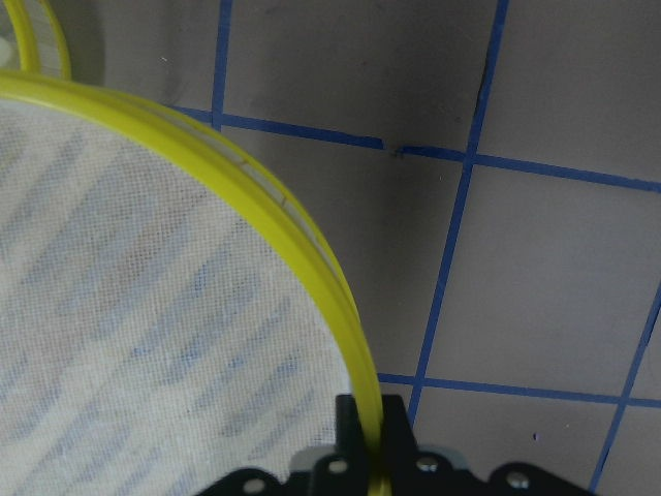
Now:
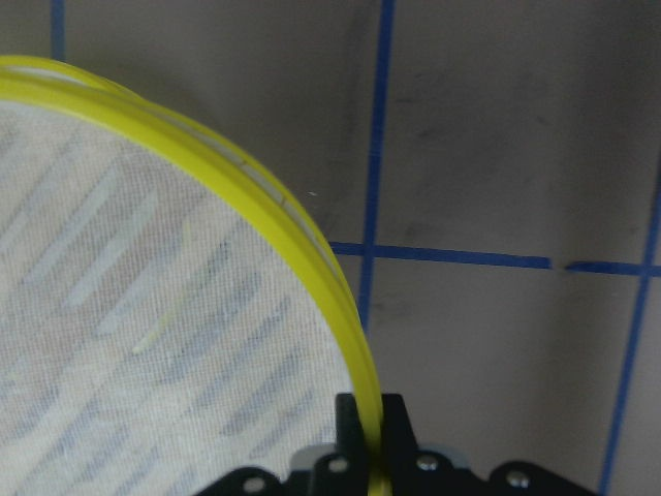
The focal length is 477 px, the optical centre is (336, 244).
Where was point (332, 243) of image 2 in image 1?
[182, 108]
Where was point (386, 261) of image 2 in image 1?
[232, 130]
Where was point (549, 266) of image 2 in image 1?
[383, 147]
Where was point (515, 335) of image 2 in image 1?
[351, 209]
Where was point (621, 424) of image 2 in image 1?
[445, 299]
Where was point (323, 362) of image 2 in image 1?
moved
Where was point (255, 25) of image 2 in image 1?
out of view
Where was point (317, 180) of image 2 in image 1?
[169, 46]
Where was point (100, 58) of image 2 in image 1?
out of view
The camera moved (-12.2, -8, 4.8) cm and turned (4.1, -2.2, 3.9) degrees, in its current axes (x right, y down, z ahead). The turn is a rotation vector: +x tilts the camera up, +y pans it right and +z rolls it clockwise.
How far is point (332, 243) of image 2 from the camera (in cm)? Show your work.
Same point in image 1: (182, 108)
Lens distortion: small
Corrected for the turn = (182, 108) rotated by (-4.1, 2.2, -3.9) degrees = (197, 155)
Parallax in x = 197 − 332 = -135 px
Pixels from centre = 197 − 336 = -139 px
Depth = (focal length × move right − pixels from centre × move ahead) ÷ parallax = (477 × (-12.2) − (-139) × 4.8) ÷ (-135) = (-5819.4 − (-667.2)) ÷ (-135) = -5152.2 ÷ (-135) = 38.2 cm
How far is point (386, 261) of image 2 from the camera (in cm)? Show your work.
Same point in image 1: (232, 130)
Lens distortion: small
Corrected for the turn = (232, 130) rotated by (-4.1, 2.2, -3.9) degrees = (246, 173)
Parallax in x = 246 − 386 = -140 px
Pixels from centre = 246 − 336 = -90 px
Depth = (focal length × move right − pixels from centre × move ahead) ÷ parallax = (477 × (-12.2) − (-90) × 4.8) ÷ (-140) = (-5819.4 − (-432)) ÷ (-140) = -5387.4 ÷ (-140) = 38.5 cm
